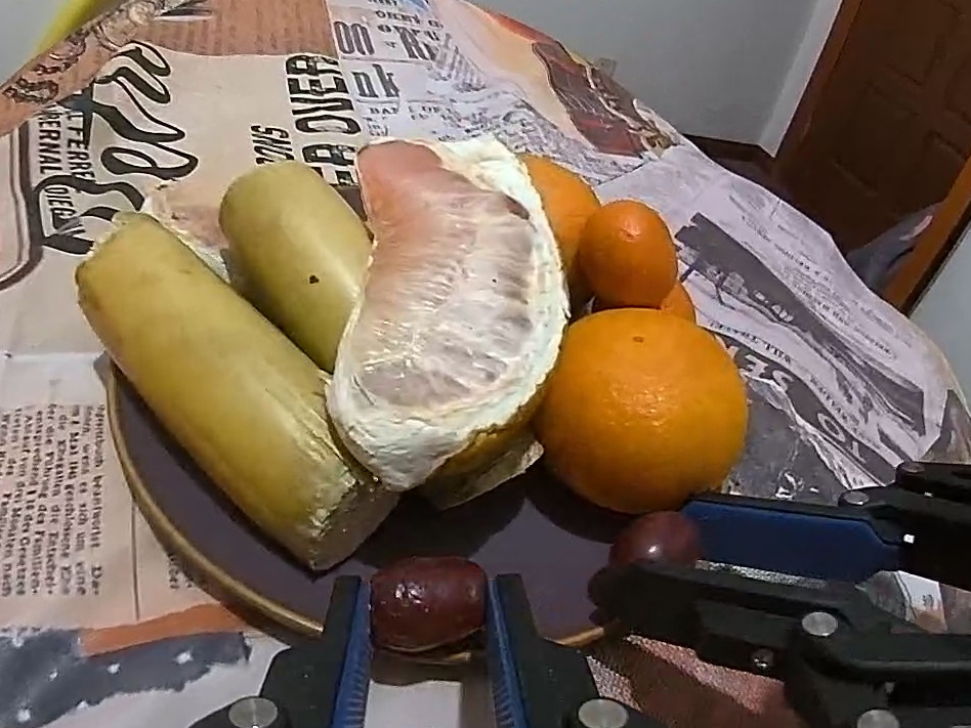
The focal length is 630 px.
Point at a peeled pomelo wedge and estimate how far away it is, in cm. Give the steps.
Location: (447, 350)
Opposite edges: (358, 302), (564, 329)
Apparent size = √((564 - 358)² + (329 - 302)²) = 208 px
Real size ≈ 4.8 cm
Distance = focal length × real size / apparent size = 630 × 4.8 / 208 = 14.5 cm
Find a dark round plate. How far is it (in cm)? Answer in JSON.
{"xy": [538, 531], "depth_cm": 17.1}
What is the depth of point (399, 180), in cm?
16.5
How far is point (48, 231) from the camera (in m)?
0.230
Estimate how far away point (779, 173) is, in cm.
195.5
